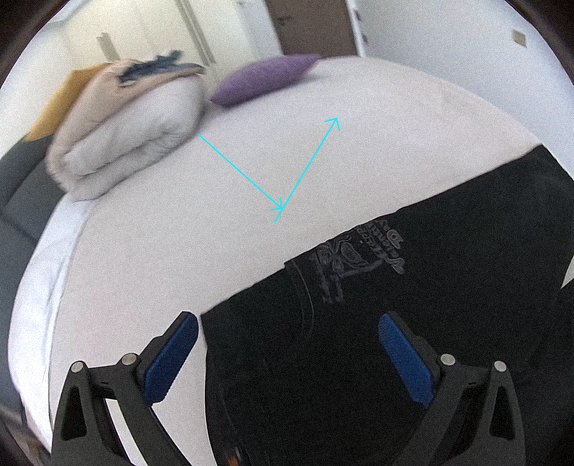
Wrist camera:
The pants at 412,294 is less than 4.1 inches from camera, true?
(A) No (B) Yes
A
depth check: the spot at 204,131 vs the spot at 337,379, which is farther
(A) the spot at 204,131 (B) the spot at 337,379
A
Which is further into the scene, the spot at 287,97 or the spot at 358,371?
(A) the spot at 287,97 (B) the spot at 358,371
A
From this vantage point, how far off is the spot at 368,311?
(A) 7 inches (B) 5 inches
A
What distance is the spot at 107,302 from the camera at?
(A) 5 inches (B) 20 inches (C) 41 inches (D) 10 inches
D
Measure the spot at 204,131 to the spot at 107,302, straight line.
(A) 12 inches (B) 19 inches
B
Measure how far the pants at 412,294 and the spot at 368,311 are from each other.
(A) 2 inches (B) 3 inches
A
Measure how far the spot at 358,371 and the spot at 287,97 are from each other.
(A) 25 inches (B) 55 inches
A
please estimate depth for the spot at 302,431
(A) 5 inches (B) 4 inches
A
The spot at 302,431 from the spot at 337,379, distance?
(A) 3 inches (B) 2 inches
B
